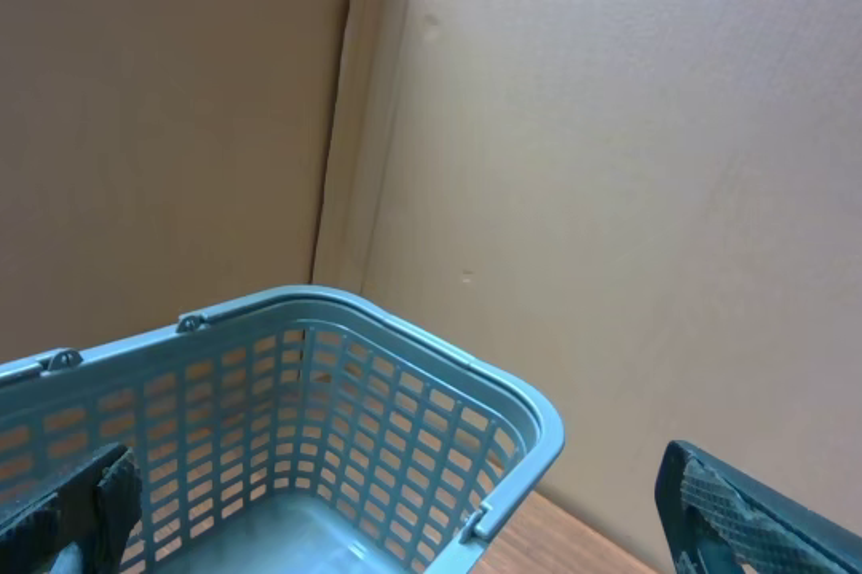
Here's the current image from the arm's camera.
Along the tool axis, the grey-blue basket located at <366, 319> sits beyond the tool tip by 0.377 metres.
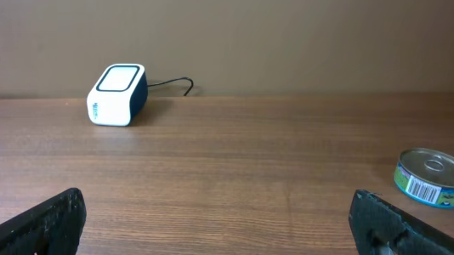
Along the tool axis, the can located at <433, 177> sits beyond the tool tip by 0.190 metres.
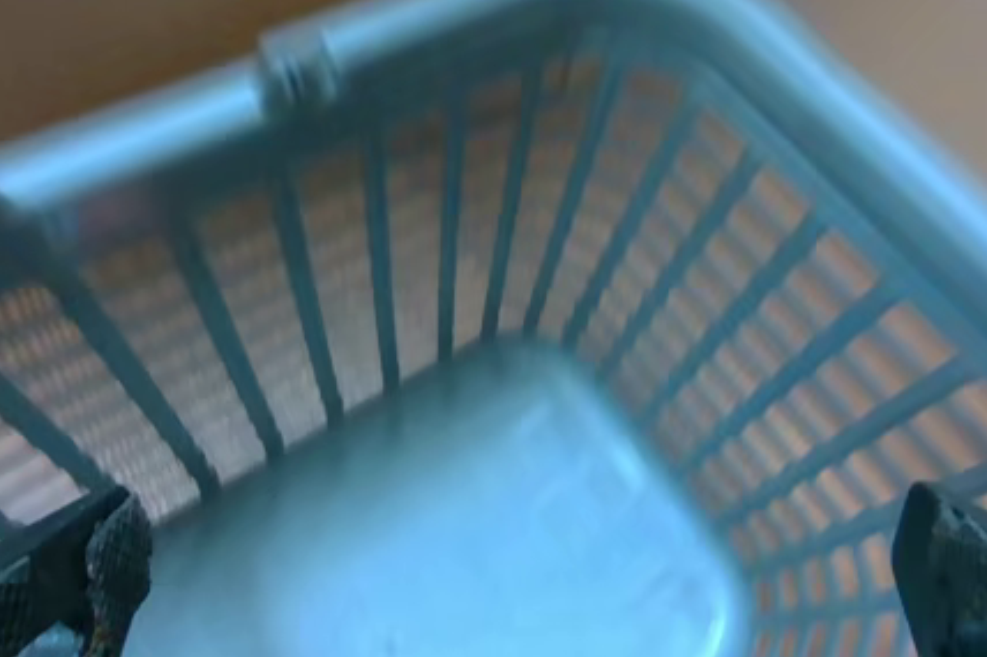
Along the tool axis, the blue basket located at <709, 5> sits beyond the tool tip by 0.227 metres.
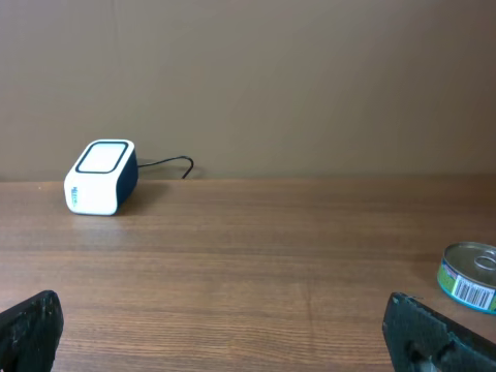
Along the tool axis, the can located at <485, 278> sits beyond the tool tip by 0.190 metres.
